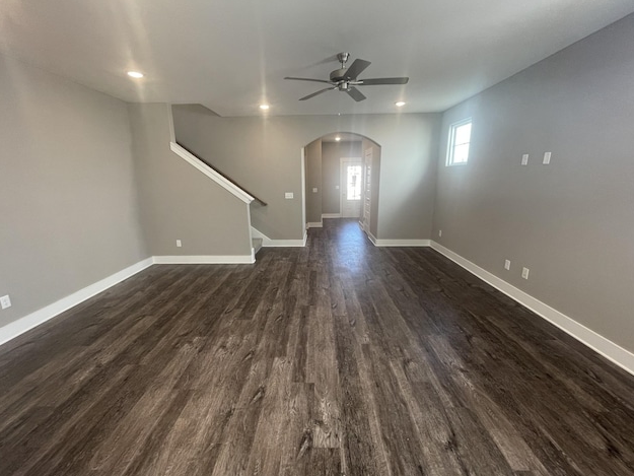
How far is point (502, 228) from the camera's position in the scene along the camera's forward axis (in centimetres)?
357

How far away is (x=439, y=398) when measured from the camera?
1.86 metres

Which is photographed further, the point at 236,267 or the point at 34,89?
the point at 236,267

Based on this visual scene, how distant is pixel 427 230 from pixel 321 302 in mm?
3618

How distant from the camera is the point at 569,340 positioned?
2.50 metres

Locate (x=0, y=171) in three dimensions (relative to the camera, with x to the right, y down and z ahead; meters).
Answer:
(-3.03, -0.64, 2.50)

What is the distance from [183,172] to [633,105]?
5249 millimetres

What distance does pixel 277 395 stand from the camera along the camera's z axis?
1.88 m

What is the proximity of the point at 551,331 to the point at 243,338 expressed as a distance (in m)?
3.03

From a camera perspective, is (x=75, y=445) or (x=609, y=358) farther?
(x=609, y=358)

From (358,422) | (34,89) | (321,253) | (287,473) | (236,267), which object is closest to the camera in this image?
(287,473)

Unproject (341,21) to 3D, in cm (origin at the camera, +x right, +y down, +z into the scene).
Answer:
(19, -170, 209)

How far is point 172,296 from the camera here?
3.46 metres

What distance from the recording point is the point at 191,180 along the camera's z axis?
4.45 metres

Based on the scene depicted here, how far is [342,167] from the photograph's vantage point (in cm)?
955

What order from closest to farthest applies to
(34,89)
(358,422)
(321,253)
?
(358,422) < (34,89) < (321,253)

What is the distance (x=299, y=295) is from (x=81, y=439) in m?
2.28

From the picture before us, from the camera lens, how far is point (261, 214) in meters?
5.79

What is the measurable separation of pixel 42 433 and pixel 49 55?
3223 millimetres

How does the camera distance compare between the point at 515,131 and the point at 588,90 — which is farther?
the point at 515,131

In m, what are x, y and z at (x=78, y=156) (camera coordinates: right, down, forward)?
(-3.01, -1.02, 3.32)

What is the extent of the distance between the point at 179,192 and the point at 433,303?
168 inches

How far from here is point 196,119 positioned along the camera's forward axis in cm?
534
